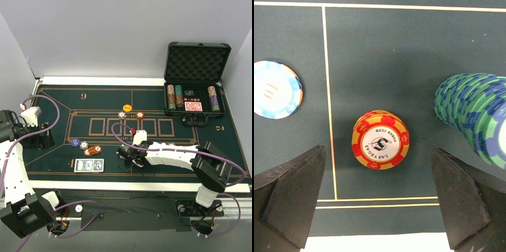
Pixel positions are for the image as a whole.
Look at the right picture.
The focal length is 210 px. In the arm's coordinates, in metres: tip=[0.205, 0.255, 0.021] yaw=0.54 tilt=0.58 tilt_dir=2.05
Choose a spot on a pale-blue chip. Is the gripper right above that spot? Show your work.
Pale-blue chip: at (270, 89)
Going straight down, the gripper lands at: (378, 151)
Gap right in the image ≈ -0.074 m
Gap up in the image ≈ 0.043 m
Image right, in the arm's axes = (cos(yaw), sin(yaw)) = (cos(0.54), sin(0.54)) = (0.858, 0.514)
Image up, in the arm's axes = (-sin(yaw), cos(yaw)) = (-0.514, 0.858)
Move = gap right × image right + gap up × image up = -0.074 × (0.858, 0.514) + 0.043 × (-0.514, 0.858) = (-0.086, -0.001) m
Target = tip + move = (0.205, 0.255) + (-0.086, -0.001) = (0.119, 0.254) m
Length of the move = √((-0.086)² + (-0.001)²) = 0.086 m
Lined up (within 0.02 m)? 0.086 ≥ 0.02, so no
